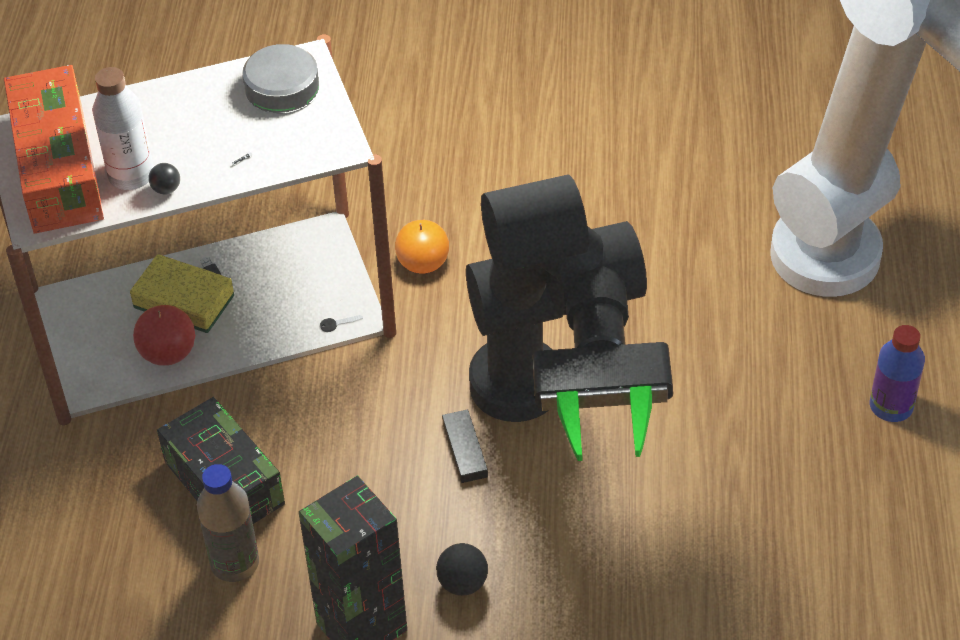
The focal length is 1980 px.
- Please tell me the depth of the ball @ column 462, row 569 as seen from the camera.
A: 1.05m B: 2.13m
- B
- Find the real distance, not the image one, between the spot at column 427, row 323 and the sponge @ column 183, row 290.
A: 0.30m B: 0.18m
- A
- Which of these two is further from the camera: the sponge @ column 183, row 290, the bottle @ column 121, row 131?
A: the sponge B: the bottle
- A
- How far into the scene is the spot at column 427, row 323, counting from the camera?
A: 2.42m B: 3.67m
- A
